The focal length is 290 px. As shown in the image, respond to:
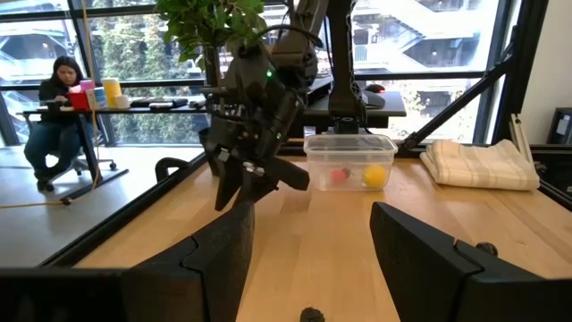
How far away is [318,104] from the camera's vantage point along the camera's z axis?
1132 mm

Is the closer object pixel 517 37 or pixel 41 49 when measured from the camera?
pixel 517 37

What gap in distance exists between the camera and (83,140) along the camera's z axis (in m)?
2.222

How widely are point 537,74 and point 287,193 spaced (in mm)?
2413

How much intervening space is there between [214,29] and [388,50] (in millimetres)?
2427

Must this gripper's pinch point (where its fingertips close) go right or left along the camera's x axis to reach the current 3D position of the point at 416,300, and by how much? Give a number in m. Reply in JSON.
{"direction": "right", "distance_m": 0.024}

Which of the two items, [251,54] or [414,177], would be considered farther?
[414,177]

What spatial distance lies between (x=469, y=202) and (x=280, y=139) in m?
0.352

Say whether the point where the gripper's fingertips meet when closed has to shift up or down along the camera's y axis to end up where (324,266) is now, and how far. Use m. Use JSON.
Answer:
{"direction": "down", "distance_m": 0.108}

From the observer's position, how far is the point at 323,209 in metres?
0.491

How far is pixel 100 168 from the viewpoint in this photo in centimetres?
268.2

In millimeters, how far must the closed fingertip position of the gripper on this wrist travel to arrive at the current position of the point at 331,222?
356

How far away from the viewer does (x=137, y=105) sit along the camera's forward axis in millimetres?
2001

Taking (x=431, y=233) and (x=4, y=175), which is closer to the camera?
(x=431, y=233)

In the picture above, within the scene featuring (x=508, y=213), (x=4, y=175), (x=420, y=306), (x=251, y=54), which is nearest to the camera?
(x=420, y=306)

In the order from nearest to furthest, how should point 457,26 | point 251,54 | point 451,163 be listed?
1. point 251,54
2. point 451,163
3. point 457,26

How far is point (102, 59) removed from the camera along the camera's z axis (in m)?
3.038

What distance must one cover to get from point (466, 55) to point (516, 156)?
247.6 cm

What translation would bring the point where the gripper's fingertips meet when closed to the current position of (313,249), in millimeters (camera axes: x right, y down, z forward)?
(23, 97, 279)

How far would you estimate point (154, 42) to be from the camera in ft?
9.610

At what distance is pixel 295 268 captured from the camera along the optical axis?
0.354m

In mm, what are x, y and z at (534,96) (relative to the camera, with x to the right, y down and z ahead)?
(1796, -492, 2085)

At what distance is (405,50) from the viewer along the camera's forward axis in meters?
2.606

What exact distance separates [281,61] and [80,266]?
0.379 meters

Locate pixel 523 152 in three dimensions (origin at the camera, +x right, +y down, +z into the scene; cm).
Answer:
(48.9, -2.3, 59.7)

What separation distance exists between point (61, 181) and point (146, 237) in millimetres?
2738

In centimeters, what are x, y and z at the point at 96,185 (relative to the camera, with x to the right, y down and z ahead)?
(-159.0, 18.1, 237.0)
